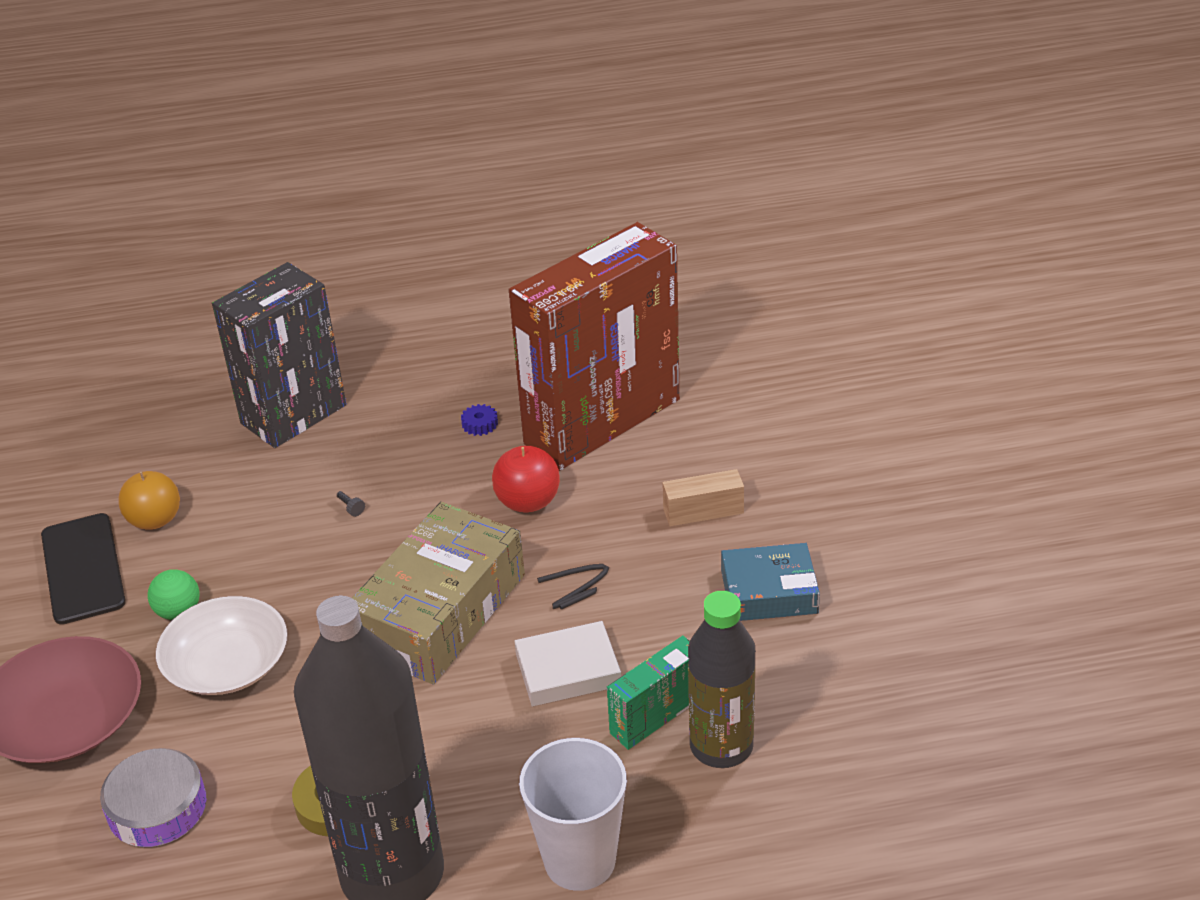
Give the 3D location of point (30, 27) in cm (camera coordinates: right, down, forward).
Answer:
(-88.2, -65.5, 262.4)

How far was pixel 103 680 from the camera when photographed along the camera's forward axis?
5.179ft

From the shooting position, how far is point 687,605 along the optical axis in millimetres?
1628

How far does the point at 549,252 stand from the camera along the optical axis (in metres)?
2.094

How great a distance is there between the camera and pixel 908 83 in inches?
93.35

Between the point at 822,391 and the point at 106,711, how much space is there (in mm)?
822

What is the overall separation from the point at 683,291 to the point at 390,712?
905mm

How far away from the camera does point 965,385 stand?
6.108ft

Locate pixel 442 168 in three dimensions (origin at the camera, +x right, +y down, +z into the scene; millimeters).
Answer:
(-210, -375, 2255)

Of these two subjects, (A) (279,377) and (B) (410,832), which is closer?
(B) (410,832)

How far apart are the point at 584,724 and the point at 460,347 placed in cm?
58.5

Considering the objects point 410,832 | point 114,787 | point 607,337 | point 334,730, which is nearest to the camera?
point 334,730

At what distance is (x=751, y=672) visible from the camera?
1417mm

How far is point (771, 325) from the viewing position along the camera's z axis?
6.431ft

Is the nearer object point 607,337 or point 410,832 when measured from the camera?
point 410,832

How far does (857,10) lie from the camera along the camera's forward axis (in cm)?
254.4

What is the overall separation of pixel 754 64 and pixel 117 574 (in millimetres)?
1229
